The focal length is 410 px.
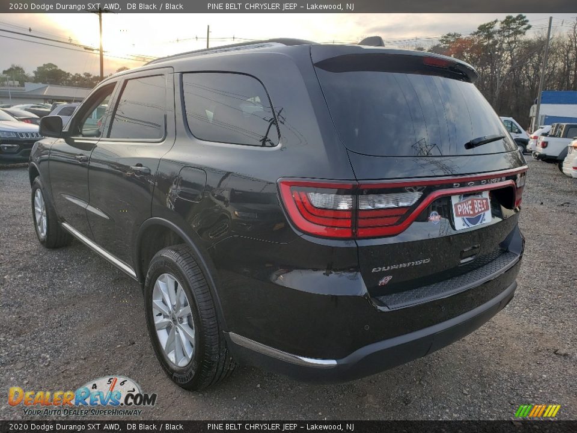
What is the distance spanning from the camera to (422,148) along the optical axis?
1.87m

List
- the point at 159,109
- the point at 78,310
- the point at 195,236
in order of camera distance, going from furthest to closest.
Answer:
the point at 78,310 → the point at 159,109 → the point at 195,236

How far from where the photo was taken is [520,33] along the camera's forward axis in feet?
155

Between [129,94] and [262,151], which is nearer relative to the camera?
[262,151]

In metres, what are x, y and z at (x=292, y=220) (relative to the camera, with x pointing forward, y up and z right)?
(1.67, -0.02, 0.02)

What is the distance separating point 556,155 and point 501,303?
1489 centimetres

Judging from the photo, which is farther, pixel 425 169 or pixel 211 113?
pixel 211 113

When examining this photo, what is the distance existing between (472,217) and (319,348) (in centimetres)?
100

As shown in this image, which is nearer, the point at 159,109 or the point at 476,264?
the point at 476,264

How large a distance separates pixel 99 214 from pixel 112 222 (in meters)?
0.25

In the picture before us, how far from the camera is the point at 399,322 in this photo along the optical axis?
1.78 m

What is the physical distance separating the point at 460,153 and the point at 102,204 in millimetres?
2500

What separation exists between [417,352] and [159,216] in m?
1.55

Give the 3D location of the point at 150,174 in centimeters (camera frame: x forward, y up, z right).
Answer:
(247, 25, -83)

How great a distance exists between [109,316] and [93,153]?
50.3 inches

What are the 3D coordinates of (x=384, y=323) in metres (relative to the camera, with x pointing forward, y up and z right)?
(1.73, -0.45, 0.41)

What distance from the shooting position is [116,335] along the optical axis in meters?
2.95

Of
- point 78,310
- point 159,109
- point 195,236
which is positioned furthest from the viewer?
point 78,310

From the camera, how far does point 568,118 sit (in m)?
36.8

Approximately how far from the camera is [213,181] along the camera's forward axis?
2004mm

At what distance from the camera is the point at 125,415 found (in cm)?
222

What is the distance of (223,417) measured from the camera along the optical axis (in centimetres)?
219

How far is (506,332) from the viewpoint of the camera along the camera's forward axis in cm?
308
